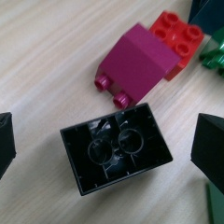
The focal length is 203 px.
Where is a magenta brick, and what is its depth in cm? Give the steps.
Location: (139, 62)
Edges: (110, 91), (160, 39)
Span in the image = √((160 - 110)² + (91 - 39)²) = 72 px
Actual span ≈ 4.0 cm
Distance = focal length × actual span / span in the image = 203 × 4.0 / 72 = 11.3 cm
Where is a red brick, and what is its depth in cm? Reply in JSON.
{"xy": [178, 38], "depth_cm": 12.8}
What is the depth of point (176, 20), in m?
0.129
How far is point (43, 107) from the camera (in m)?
0.126
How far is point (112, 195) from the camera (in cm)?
11.3
